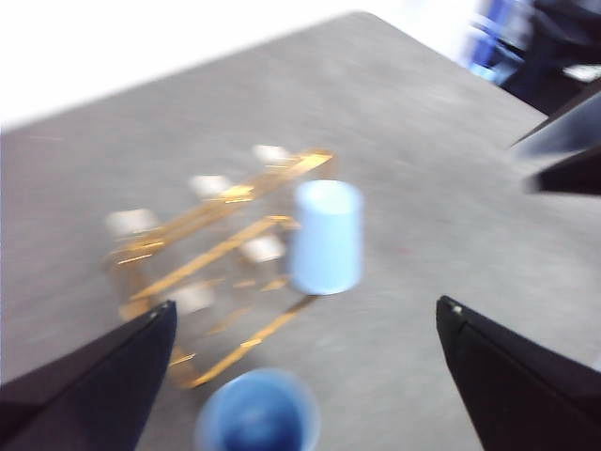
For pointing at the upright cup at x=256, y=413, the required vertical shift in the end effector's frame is down.
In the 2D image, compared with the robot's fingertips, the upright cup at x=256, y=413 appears lower.
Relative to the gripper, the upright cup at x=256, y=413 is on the left.
